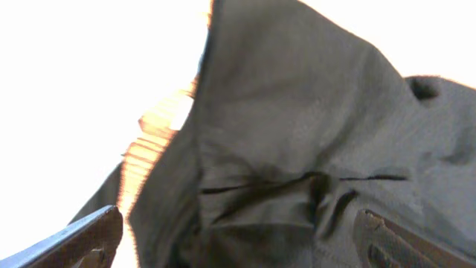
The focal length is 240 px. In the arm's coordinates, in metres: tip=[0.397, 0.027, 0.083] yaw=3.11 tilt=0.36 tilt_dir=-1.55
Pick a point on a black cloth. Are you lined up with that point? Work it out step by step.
Black cloth: pixel (320, 138)
Spot straight below the gripper: (239, 166)
Error right in the picture ~ 0.060 m
Error up in the picture ~ 0.023 m
Picture right, in the arm's axes = (cos(yaw), sin(yaw)) = (cos(3.11), sin(3.11)) = (-1.000, 0.032)
Picture up, in the arm's axes = (-sin(yaw), cos(yaw)) = (-0.032, -1.000)
Move = error right * picture right + error up * picture up = 0.060 * (-1.000, 0.032) + 0.023 * (-0.032, -1.000) = (-0.061, -0.021) m
New position = tip + move = (0.397, 0.027) + (-0.061, -0.021) = (0.336, 0.006) m
Distance to move = sqrt((-0.061)**2 + (-0.021)**2) = 0.065 m
Lined up (within 0.02 m)? 0.065 >= 0.02, so no
